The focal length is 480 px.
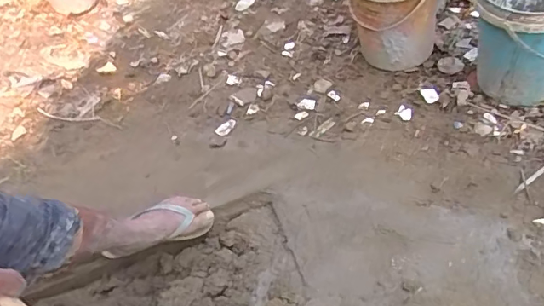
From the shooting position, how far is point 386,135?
4.832ft

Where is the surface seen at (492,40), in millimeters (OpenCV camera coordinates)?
(634, -325, 1317)

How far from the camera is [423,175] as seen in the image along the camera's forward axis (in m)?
1.34

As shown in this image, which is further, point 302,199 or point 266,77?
point 266,77

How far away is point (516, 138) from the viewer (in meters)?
1.36

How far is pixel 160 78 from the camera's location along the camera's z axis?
6.232 feet

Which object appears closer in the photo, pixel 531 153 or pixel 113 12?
pixel 531 153

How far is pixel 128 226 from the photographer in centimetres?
109.3

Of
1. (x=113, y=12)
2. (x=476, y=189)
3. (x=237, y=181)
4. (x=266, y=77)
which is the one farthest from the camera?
(x=113, y=12)

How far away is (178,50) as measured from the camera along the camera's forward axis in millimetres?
1997

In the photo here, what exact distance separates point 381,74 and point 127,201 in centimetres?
95.2

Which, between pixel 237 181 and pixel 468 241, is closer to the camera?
pixel 468 241

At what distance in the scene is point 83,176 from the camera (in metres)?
1.61

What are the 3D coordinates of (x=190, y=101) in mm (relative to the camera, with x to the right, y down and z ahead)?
(-284, -182, 1780)

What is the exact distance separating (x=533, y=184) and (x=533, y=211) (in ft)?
0.29

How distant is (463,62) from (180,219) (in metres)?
1.11

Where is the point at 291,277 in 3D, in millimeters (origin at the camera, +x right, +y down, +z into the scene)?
(46, 279, 1082)

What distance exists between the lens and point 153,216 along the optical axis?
3.769 ft

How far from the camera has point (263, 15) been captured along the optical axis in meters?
2.11

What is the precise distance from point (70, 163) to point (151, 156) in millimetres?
270

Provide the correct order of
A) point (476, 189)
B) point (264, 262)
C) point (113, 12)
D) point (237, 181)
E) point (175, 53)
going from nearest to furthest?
point (264, 262) < point (476, 189) < point (237, 181) < point (175, 53) < point (113, 12)

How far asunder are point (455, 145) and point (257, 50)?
868 mm

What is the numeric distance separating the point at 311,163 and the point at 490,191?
52.9 cm
